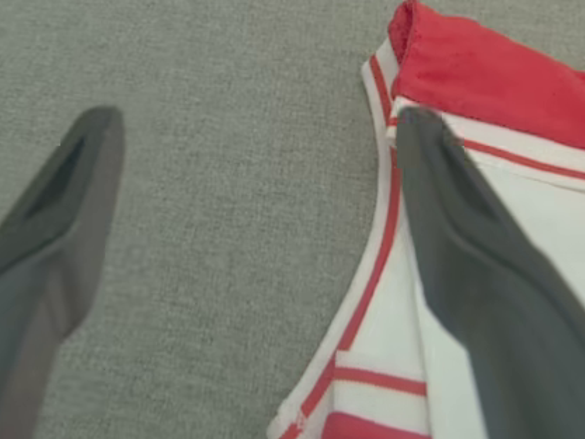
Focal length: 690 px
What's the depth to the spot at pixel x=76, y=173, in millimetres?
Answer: 87 mm
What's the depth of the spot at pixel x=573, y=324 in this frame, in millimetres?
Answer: 74 mm
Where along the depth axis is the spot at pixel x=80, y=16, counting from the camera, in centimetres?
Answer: 28.9 cm
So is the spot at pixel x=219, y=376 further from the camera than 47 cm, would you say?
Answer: No
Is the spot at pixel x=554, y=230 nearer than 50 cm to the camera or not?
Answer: Yes
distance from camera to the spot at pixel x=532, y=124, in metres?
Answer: 0.237 m
